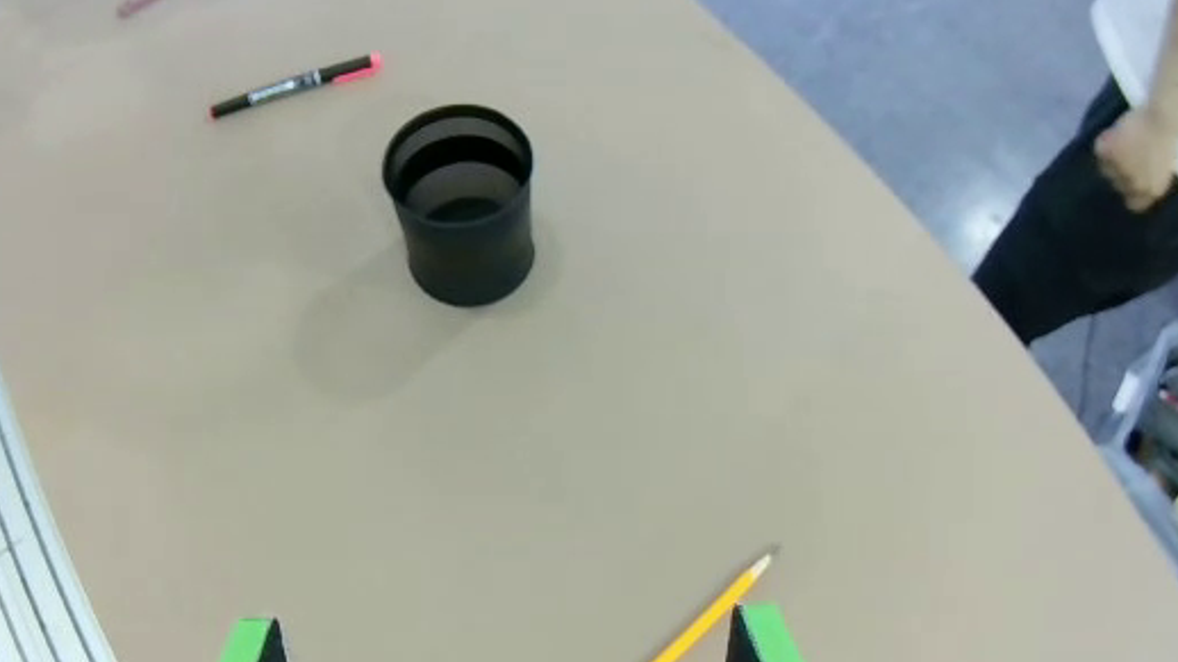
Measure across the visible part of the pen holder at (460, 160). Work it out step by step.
Actual size ≈ 12.2 cm
Opposite edges: (455, 105), (460, 305)
Size in pixels = √((460 − 455)² + (305 − 105)²) = 200 px
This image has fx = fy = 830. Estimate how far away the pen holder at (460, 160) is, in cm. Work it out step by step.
Distance from the camera = focal length × actual size / size in pixels = 830 × 12.2 / 200 = 50.6 cm
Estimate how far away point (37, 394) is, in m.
0.513
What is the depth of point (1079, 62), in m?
1.750
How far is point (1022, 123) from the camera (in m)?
1.674
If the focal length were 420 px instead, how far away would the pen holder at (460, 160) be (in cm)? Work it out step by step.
Distance from the camera = focal length × actual size / size in pixels = 420 × 12.2 / 200 = 25.6 cm
